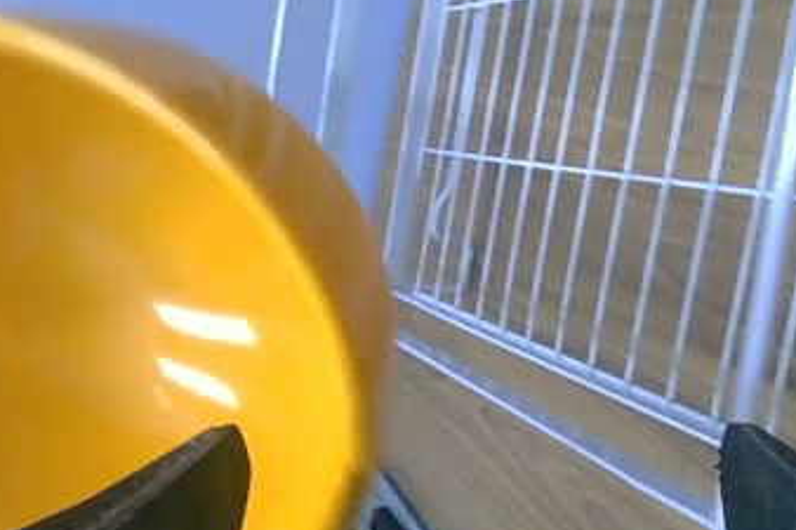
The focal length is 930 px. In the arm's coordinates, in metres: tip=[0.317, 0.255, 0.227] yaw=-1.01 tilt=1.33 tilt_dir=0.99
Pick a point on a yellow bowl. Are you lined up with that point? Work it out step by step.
Yellow bowl: at (57, 250)
Spot straight below the gripper: (479, 447)
Gap right in the image ≈ -0.059 m
Gap up in the image ≈ 0.039 m
Image right, in the arm's axes = (cos(yaw), sin(yaw)) = (cos(-1.01), sin(-1.01)) = (0.532, -0.847)
Image up, in the arm's axes = (-sin(yaw), cos(yaw)) = (0.847, 0.532)
Move = gap right × image right + gap up × image up = -0.059 × (0.532, -0.847) + 0.039 × (0.847, 0.532) = (0.002, 0.071) m
Target = tip + move = (0.317, 0.255) + (0.002, 0.071) = (0.319, 0.326) m
Length of the move = √(0.002² + 0.071²) = 0.071 m
Lined up (within 0.02 m)? 0.071 ≥ 0.02, so no
